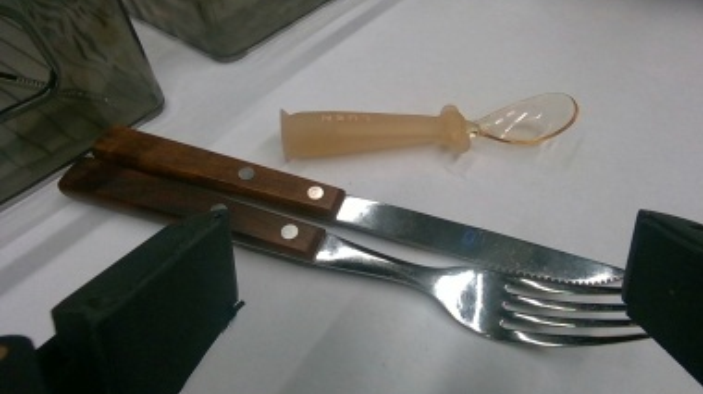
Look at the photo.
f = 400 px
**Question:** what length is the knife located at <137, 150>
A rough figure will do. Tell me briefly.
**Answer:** The span of the knife located at <137, 150> along its longest direction is 8 inches.

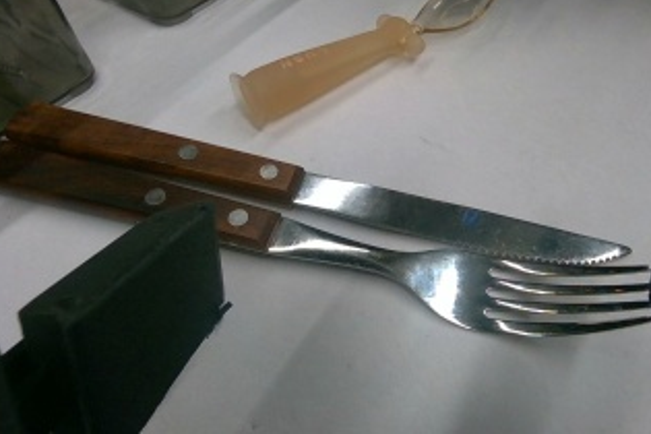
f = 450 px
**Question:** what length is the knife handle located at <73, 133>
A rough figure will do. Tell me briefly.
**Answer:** The span of the knife handle located at <73, 133> along its longest direction is 4 inches.

